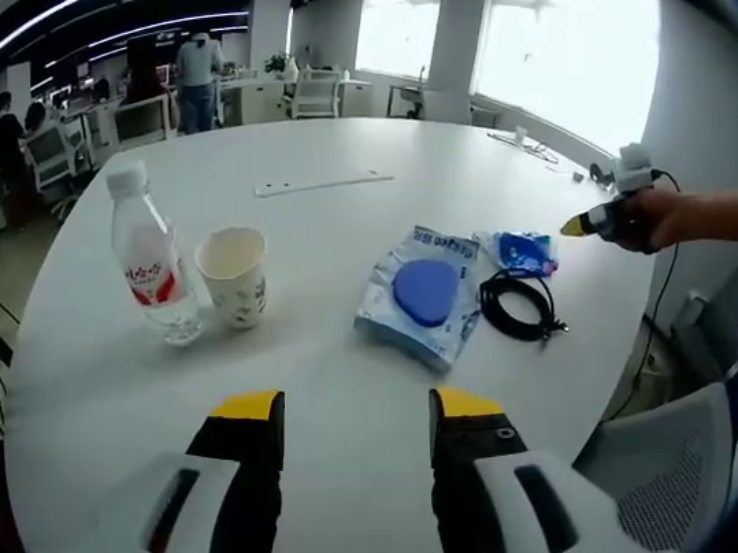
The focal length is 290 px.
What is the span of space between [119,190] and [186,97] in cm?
268.6

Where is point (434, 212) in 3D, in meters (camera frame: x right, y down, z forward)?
(0.117, -0.112, 0.496)

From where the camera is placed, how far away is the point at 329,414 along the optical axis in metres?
0.21

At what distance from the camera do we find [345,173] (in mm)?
578

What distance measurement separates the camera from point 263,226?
0.40 meters

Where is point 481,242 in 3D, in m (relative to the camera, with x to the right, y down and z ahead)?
(0.181, -0.053, 0.440)

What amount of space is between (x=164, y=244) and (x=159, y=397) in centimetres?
13.6

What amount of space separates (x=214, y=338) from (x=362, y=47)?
198.66 inches

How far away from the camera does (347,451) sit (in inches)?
7.61

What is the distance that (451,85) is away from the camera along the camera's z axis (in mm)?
2572

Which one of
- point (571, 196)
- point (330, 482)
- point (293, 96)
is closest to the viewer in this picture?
point (330, 482)

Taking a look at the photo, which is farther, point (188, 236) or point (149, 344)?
point (188, 236)

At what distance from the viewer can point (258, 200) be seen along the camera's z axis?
0.46 m

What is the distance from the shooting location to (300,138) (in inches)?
29.57

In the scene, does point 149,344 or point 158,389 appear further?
point 149,344

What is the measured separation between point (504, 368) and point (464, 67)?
125.94 inches

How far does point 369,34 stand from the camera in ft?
11.02

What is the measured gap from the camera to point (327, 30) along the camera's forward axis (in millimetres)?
4050

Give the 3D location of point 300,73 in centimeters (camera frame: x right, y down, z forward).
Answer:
(-70.8, -215.2, 245.6)

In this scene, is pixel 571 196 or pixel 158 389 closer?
pixel 158 389

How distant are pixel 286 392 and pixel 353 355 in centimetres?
7.1

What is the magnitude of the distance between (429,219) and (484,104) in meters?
2.73

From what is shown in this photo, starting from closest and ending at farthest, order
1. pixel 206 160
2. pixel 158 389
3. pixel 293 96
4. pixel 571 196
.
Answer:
1. pixel 158 389
2. pixel 206 160
3. pixel 571 196
4. pixel 293 96
